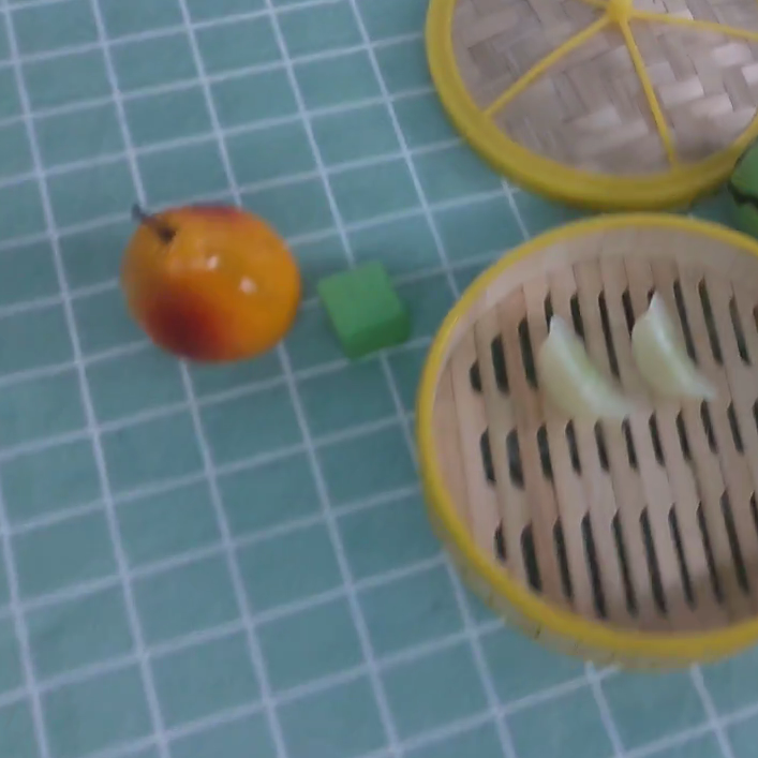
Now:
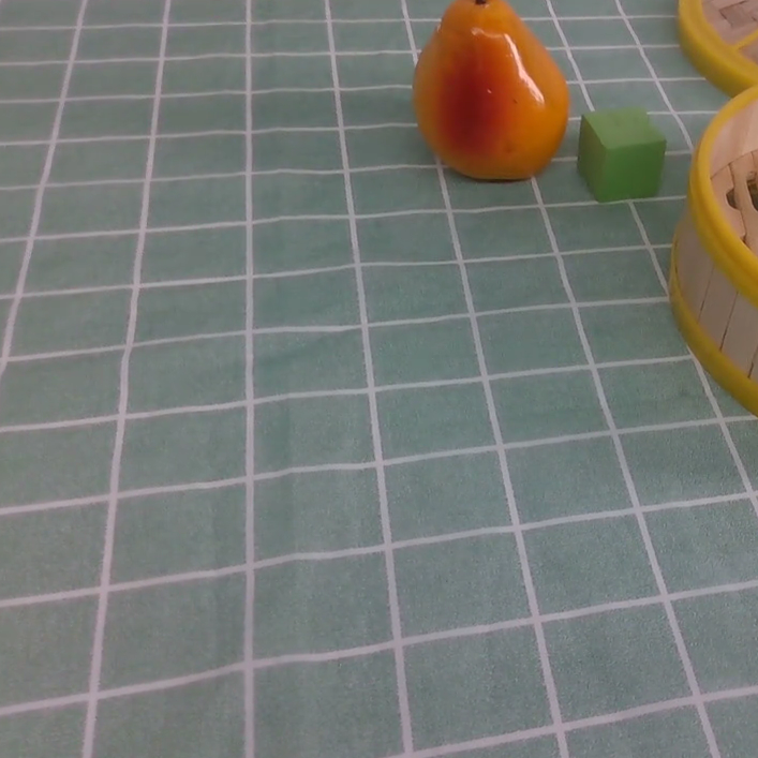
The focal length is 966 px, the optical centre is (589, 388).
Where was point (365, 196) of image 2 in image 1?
[103, 397]
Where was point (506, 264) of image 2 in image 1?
[261, 466]
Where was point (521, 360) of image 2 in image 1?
[283, 594]
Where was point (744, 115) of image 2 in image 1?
[478, 292]
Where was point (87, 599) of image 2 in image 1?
out of view
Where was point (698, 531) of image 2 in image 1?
out of view
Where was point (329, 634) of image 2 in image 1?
out of view
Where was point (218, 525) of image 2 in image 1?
out of view
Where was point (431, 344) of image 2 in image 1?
[194, 589]
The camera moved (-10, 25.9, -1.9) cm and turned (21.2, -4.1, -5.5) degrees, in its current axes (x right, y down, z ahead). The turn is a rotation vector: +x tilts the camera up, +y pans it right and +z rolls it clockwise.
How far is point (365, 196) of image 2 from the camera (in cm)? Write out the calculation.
Match in image 1: (103, 397)
Lens distortion: small
Without the rotation = (103, 397) rotated by (-21.2, 4.1, 5.5) degrees = (143, 719)
Parallax in y = 719 − 196 = 523 px
Pixels from centre = 719 − 388 = 331 px
Depth = (focal length × move down − pixels from centre × move ahead) ÷ parallax = (966 × 25.9 − 331 × (-1.9)) ÷ 523 = (25019.4 − (-628.9)) ÷ 523 = 25648.3 ÷ 523 = 49.0 cm
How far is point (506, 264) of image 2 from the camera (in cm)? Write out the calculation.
Match in image 1: (261, 466)
Lens distortion: small
Without the rotation = (261, 466) rotated by (-21.2, 4.1, 5.5) degrees = (284, 815)
Parallax in y = 815 − 264 = 551 px
Pixels from centre = 815 − 388 = 427 px
Depth = (focal length × move down − pixels from centre × move ahead) ÷ parallax = (966 × 25.9 − 427 × (-1.9)) ÷ 551 = (25019.4 − (-811.3)) ÷ 551 = 25830.7 ÷ 551 = 46.9 cm
